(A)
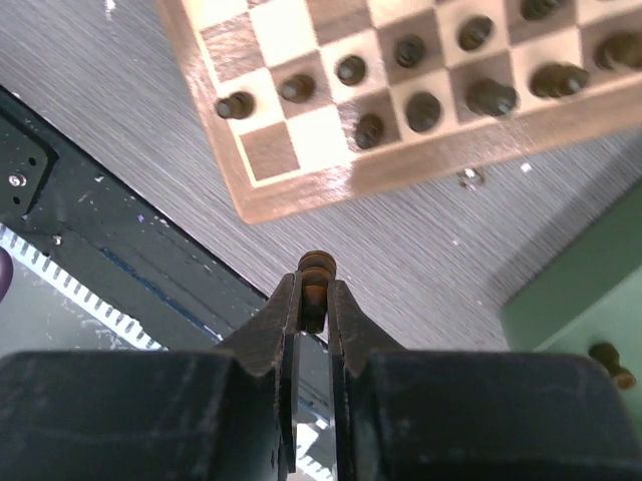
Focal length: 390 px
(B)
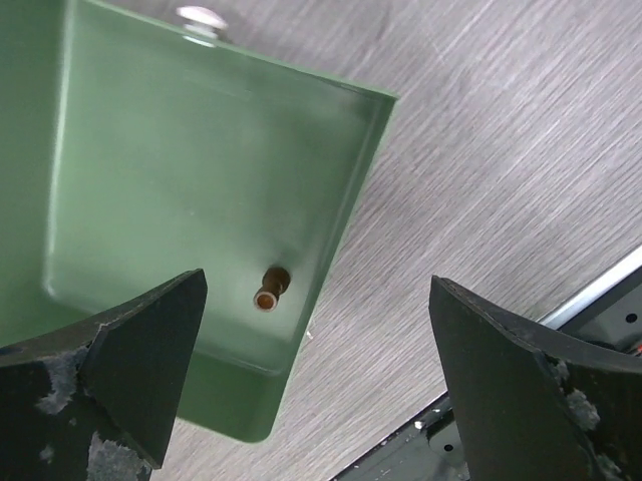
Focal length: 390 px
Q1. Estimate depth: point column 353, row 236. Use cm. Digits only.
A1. 23.5

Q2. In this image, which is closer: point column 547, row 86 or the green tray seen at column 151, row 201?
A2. point column 547, row 86

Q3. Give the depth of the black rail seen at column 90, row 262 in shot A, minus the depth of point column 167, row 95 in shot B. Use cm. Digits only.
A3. 10.2

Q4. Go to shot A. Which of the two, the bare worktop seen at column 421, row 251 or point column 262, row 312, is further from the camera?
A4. bare worktop seen at column 421, row 251

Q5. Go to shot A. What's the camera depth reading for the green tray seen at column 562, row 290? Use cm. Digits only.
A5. 22.6

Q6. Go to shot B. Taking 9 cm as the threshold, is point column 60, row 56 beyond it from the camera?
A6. yes

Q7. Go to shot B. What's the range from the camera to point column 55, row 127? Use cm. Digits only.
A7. 23.3

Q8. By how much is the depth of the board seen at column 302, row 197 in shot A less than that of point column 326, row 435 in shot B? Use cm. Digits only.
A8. 4.2

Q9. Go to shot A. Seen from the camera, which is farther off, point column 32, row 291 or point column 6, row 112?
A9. point column 32, row 291

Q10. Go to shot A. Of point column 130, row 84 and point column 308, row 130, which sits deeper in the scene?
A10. point column 130, row 84

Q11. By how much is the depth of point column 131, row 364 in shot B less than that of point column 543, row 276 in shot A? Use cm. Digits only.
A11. 15.7

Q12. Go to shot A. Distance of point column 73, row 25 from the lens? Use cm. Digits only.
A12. 25.3

